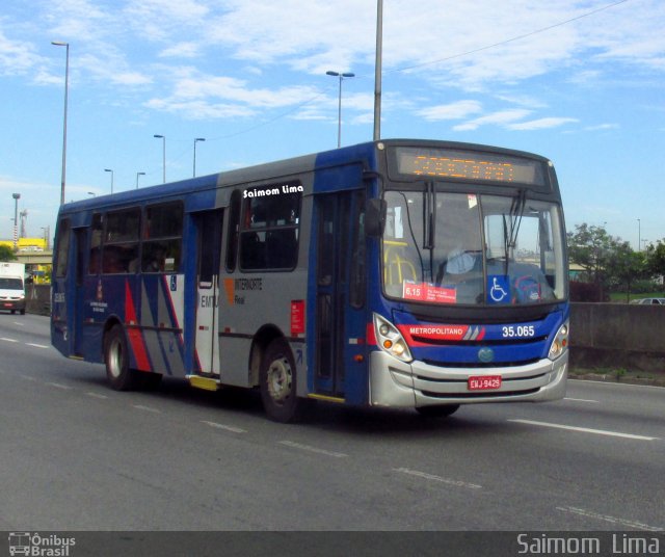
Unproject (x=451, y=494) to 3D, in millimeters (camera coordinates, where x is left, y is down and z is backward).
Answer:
(-910, 1650, -7633)

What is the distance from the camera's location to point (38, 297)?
57.2 meters

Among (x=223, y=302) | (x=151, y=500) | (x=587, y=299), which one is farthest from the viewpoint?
(x=587, y=299)

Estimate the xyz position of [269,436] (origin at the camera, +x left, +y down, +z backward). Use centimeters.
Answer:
(67, 169, -1062)

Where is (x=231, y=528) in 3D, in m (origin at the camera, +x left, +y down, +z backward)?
(0.67, 1.66, -6.64)

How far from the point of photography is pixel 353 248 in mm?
10320

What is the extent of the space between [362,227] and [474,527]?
4.28 metres

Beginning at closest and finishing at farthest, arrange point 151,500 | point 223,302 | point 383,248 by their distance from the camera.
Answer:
point 151,500
point 383,248
point 223,302

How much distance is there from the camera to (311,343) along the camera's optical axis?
1088cm

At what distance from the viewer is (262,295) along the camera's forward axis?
1183 centimetres

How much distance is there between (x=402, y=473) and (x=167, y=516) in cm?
230

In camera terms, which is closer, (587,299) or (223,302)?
(223,302)

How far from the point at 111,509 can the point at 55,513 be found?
0.39 metres

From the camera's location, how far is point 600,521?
672 centimetres

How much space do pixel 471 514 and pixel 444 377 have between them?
3086mm

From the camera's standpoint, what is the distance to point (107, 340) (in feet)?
52.7

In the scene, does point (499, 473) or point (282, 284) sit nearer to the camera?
point (499, 473)

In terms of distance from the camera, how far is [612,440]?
1032 centimetres

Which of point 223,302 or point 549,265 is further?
point 223,302

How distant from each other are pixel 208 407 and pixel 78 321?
453 centimetres

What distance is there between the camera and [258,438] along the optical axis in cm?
1056

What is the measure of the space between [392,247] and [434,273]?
50 centimetres

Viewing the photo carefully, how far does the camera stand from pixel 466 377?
10.0 metres
